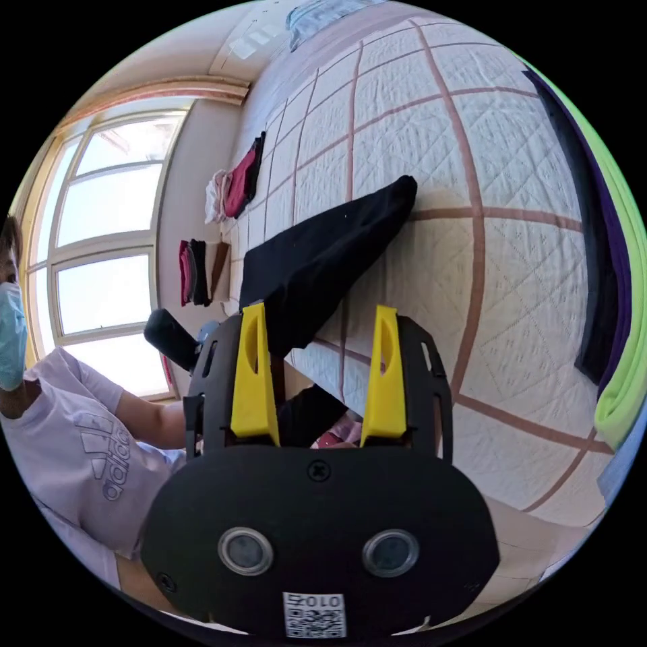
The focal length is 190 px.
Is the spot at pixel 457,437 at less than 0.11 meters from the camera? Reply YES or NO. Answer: NO
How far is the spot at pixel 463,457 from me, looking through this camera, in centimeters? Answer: 14.7 centimeters
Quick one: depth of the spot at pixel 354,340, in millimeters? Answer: 271 millimeters
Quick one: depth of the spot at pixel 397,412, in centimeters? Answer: 6.5 centimeters
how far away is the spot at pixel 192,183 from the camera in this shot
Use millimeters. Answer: 952 millimeters
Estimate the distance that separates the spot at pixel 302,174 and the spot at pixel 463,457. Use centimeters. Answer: 54.2 centimeters
